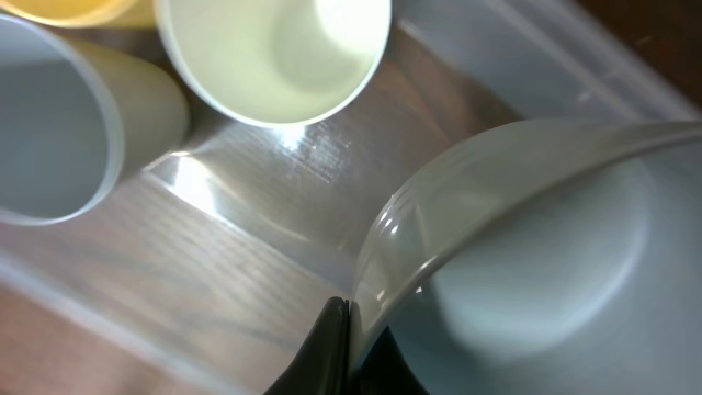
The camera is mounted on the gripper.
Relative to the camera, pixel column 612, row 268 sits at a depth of 0.127m.
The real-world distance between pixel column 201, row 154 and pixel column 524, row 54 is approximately 0.194m.
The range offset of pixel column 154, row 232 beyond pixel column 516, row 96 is 0.036m.
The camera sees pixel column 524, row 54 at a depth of 0.191m.
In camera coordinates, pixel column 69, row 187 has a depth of 0.149m.
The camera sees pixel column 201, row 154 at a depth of 0.216m.
